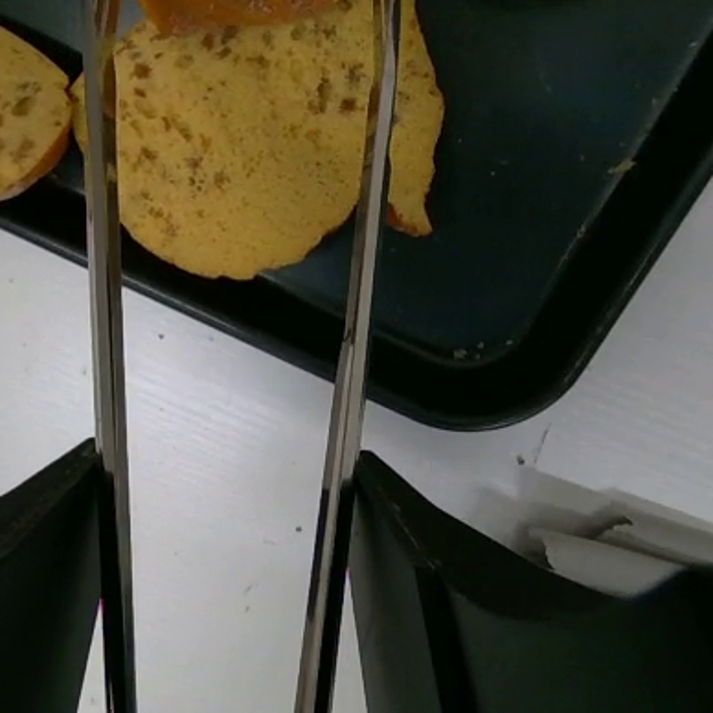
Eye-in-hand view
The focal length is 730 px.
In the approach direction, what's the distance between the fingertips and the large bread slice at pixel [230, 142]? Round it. roughly 11 cm
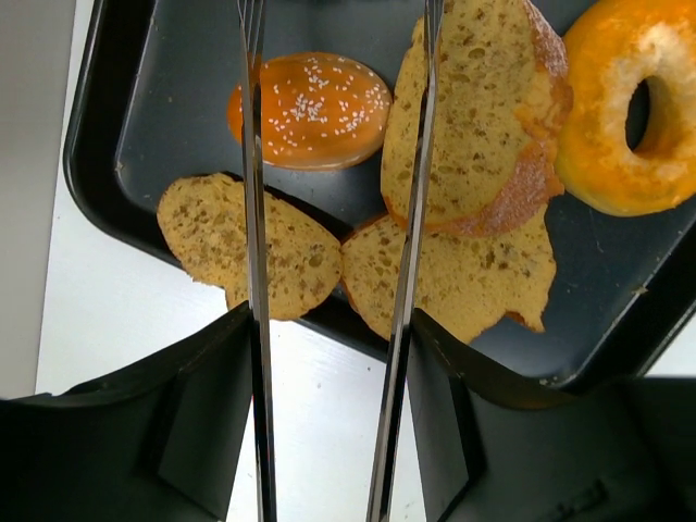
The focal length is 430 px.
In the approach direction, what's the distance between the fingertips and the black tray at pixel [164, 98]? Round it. roughly 14 cm
